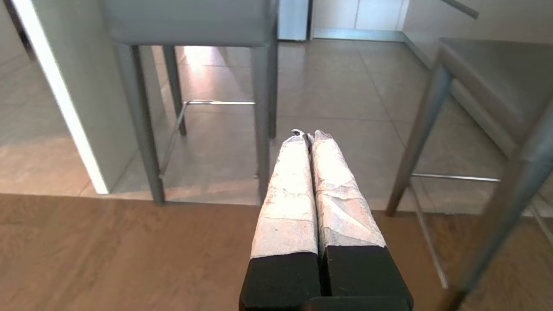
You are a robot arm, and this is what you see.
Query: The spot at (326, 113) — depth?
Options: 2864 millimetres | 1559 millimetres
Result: 1559 millimetres
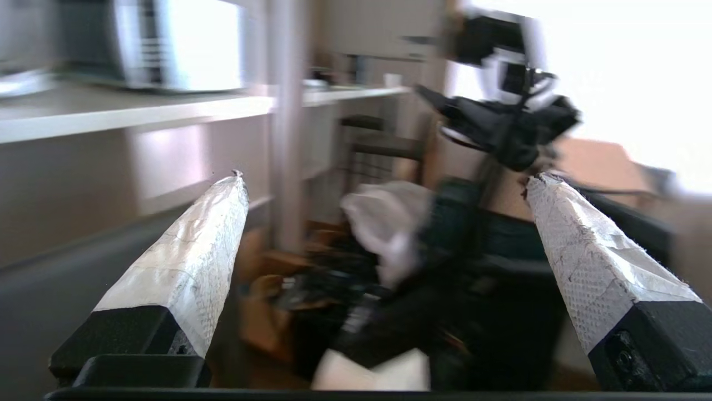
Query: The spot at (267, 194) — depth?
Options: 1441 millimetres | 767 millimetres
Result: 1441 millimetres
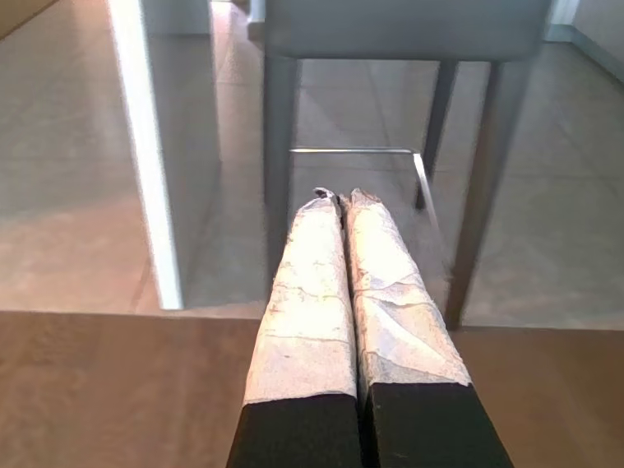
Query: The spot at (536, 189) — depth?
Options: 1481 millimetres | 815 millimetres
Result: 1481 millimetres
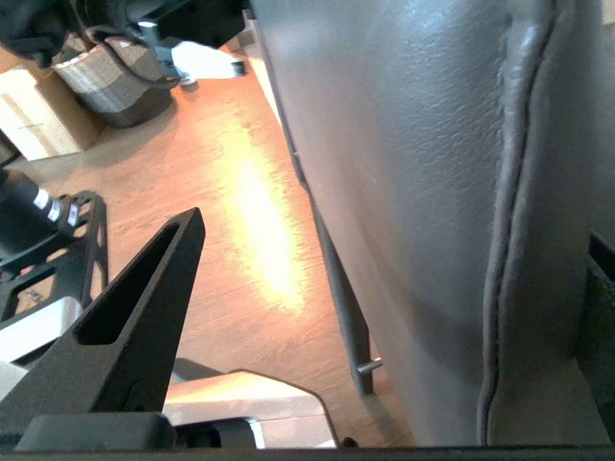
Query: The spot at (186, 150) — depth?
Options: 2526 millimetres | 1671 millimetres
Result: 1671 millimetres
